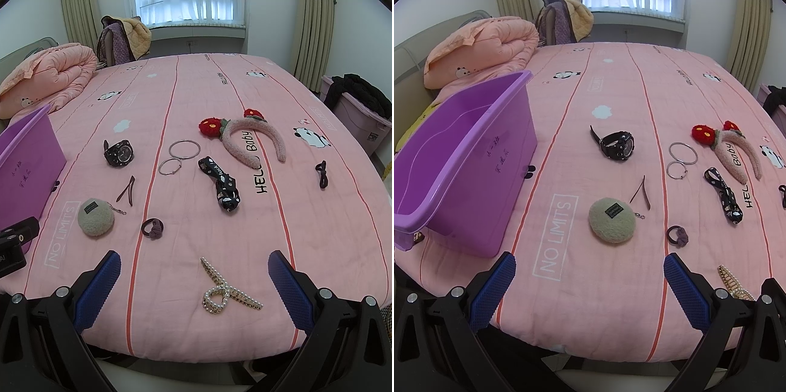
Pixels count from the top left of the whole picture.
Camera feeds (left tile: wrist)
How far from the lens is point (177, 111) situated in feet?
1.817

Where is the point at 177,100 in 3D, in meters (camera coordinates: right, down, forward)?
(-0.065, -0.345, 0.607)

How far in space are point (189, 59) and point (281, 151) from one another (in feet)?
3.900

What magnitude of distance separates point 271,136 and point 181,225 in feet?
1.052

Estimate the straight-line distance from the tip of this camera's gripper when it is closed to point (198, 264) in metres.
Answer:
0.148

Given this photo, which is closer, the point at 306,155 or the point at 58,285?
the point at 58,285

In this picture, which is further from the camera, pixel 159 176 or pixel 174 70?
pixel 174 70

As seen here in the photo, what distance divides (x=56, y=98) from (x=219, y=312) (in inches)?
49.26

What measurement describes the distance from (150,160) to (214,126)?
0.567ft

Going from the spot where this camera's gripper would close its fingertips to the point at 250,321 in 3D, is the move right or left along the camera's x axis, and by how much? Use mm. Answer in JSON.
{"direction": "right", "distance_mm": 76}

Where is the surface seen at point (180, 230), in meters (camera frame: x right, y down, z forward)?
(-0.025, 0.056, 0.301)

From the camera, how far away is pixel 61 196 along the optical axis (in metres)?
0.360

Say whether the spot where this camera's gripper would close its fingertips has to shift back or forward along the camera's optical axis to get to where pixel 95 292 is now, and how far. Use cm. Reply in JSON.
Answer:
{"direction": "back", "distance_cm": 5.2}

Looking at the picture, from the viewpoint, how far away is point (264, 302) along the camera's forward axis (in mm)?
220

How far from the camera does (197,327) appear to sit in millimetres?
207

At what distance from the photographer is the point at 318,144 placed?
0.422 m

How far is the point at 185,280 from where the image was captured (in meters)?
0.250

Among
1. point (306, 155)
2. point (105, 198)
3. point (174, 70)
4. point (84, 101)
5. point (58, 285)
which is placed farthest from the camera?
point (174, 70)

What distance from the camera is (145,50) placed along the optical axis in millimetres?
1441

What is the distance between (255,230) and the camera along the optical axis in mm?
292

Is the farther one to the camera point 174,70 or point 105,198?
point 174,70

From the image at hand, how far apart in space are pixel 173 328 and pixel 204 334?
0.043 metres

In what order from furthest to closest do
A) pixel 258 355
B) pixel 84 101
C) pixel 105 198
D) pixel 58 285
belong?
pixel 84 101
pixel 105 198
pixel 58 285
pixel 258 355

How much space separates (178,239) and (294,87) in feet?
2.957

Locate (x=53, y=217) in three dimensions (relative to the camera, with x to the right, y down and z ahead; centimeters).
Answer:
(-31.7, 4.4, 32.3)

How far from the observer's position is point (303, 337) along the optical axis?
0.179 meters

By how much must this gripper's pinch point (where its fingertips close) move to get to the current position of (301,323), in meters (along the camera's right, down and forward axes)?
(0.049, 0.015, -0.067)
